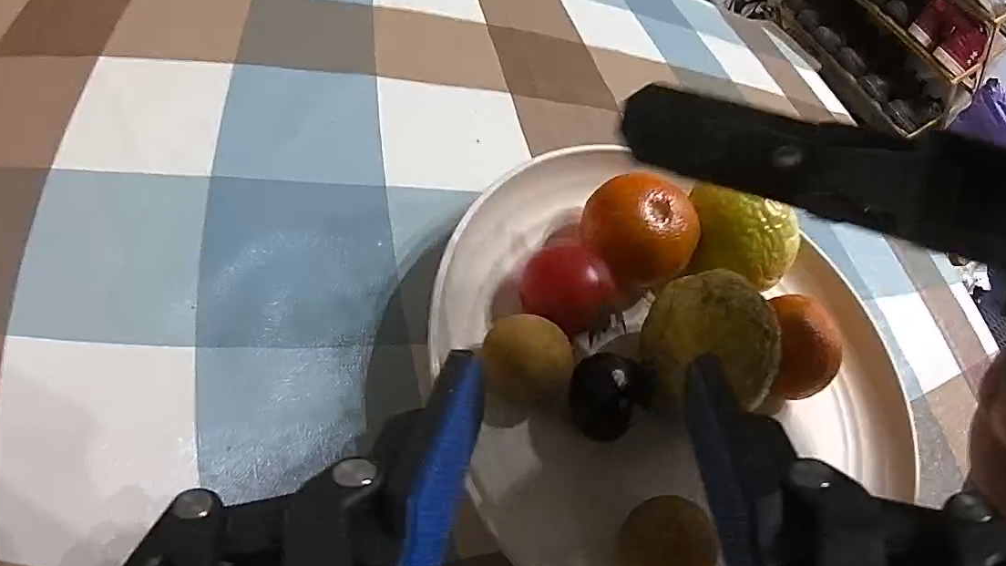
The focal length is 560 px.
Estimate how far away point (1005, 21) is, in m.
1.125
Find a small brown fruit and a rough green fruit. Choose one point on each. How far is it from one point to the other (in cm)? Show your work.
Small brown fruit: pixel (525, 358), depth ≈ 15.1 cm
Rough green fruit: pixel (714, 334), depth ≈ 15.6 cm
Offset across the image ≈ 5.4 cm
Depth offset = 15.6 − 15.1 = 0.5 cm
Total distance = √(offset across the image² + depth offset²) = √(5.4² + 0.5²) = 5.4 cm
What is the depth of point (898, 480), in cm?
18.2
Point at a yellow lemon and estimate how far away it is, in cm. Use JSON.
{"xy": [751, 233], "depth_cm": 20.3}
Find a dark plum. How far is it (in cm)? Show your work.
Pixel: (607, 395)
Opposite edges: (577, 428), (632, 359)
Span in the image = √((632 − 577)² + (428 − 359)²) = 88 px
Actual span ≈ 2.6 cm
Distance = focal length × actual span / span in the image = 560 × 2.6 / 88 = 16.5 cm
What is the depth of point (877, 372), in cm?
22.0
